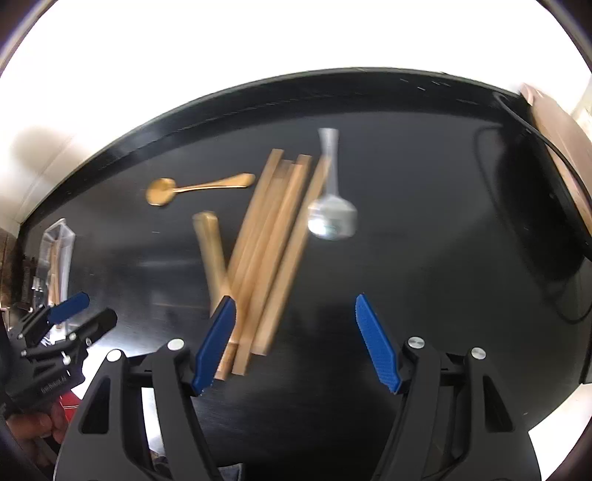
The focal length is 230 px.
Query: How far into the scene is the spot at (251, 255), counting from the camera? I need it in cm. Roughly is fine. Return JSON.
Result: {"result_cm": 24}
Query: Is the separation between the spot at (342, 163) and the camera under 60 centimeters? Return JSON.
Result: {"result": true}
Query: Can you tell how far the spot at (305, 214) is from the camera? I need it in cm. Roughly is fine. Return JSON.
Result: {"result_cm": 25}
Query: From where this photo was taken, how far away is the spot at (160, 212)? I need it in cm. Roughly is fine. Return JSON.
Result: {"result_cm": 29}
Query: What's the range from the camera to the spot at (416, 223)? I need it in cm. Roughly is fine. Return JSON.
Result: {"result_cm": 23}
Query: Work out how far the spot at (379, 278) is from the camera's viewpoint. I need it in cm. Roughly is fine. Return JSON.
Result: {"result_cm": 22}
